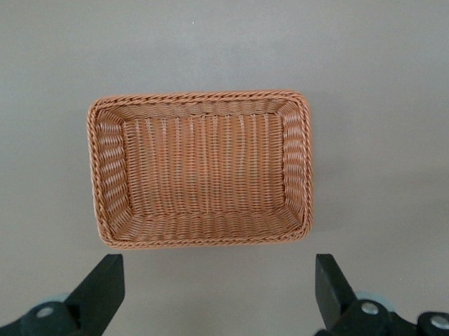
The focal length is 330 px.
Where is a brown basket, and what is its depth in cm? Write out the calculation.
Position in the image: (194, 168)
Opposite edges: (91, 173), (311, 165)
Span in the image = sqrt((311 - 91)**2 + (173 - 165)**2) = 220 px
True span ~ 33.9 cm
Distance = focal length * true span / span in the image = 330 * 33.9 / 220 = 50.9 cm
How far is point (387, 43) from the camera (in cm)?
55.6
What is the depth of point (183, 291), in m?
0.59
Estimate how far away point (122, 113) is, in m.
0.53
